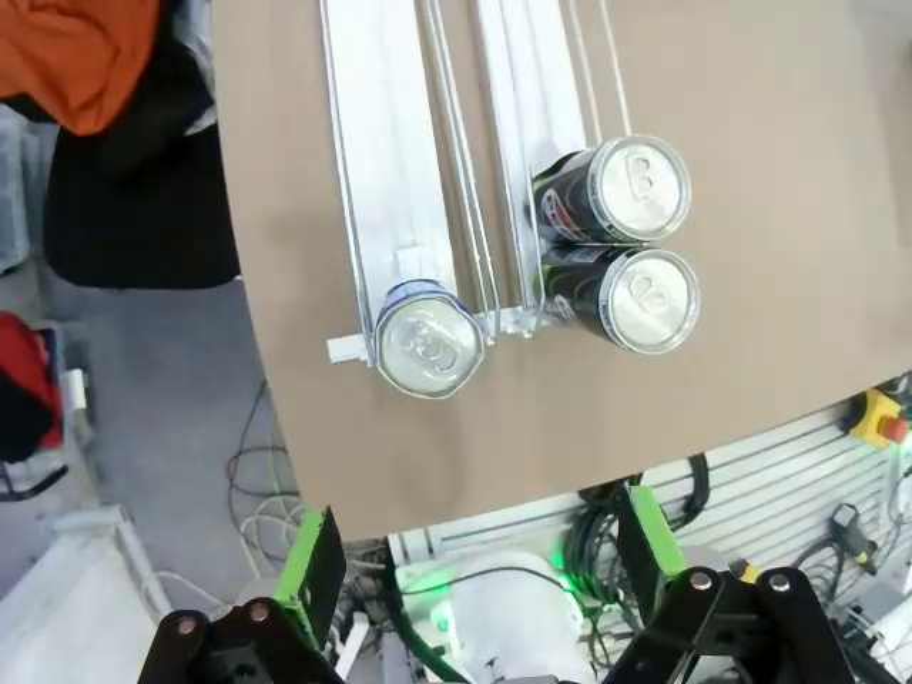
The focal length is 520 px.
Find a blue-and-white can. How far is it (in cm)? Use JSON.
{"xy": [429, 335], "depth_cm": 24.3}
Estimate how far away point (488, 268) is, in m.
0.38
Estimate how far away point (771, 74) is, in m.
0.38
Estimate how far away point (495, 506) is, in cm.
43.3
